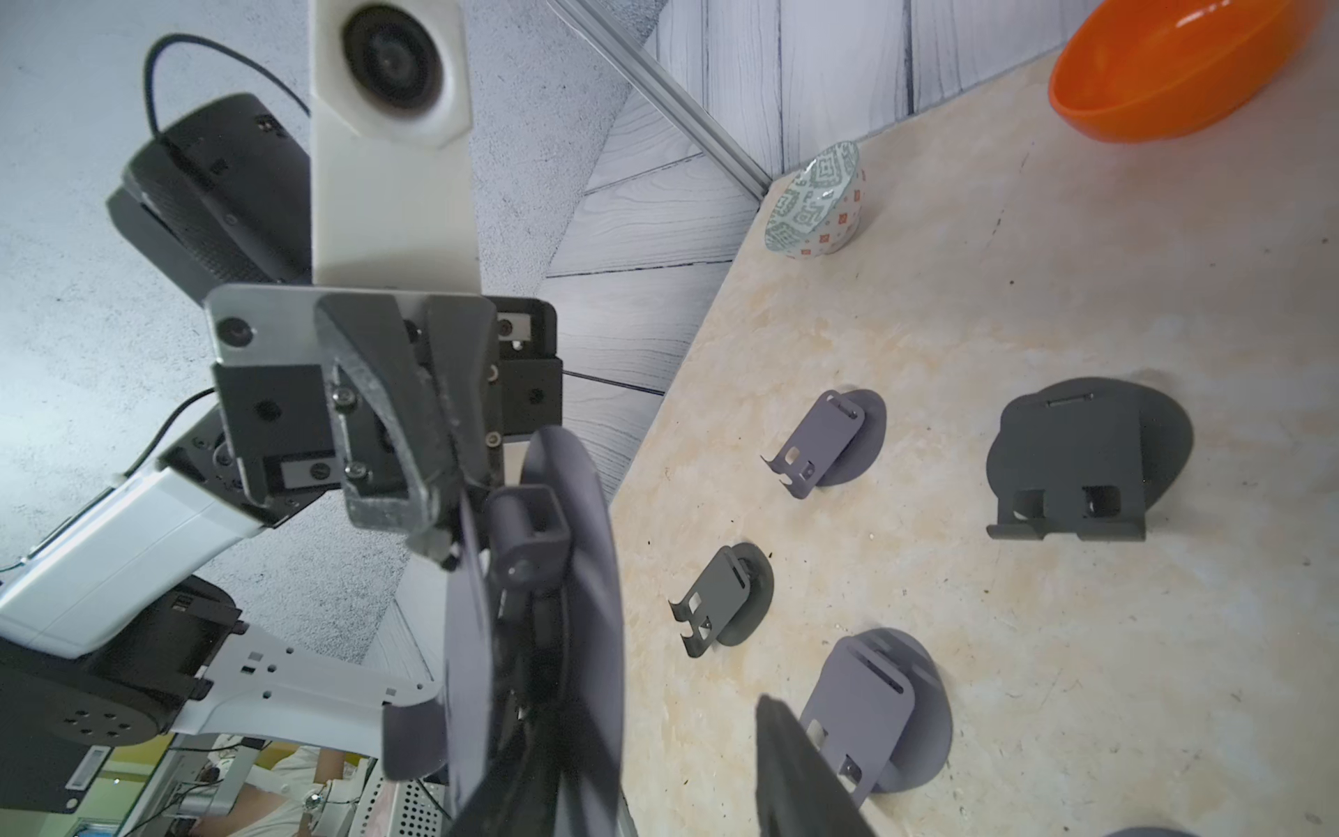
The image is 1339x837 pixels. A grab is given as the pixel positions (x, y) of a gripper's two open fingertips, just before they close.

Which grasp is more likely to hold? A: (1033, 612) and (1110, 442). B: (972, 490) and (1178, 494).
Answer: B

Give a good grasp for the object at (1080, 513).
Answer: [[970, 469], [1181, 455]]

